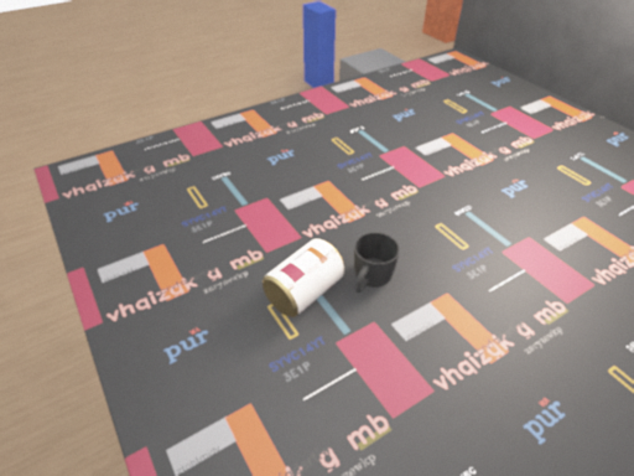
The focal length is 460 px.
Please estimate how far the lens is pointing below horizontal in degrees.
44
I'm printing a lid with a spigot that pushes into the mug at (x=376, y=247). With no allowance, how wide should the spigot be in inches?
2.6
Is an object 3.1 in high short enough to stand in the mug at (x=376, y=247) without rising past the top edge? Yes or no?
No
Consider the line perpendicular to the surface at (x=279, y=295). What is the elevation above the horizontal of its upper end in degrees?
1
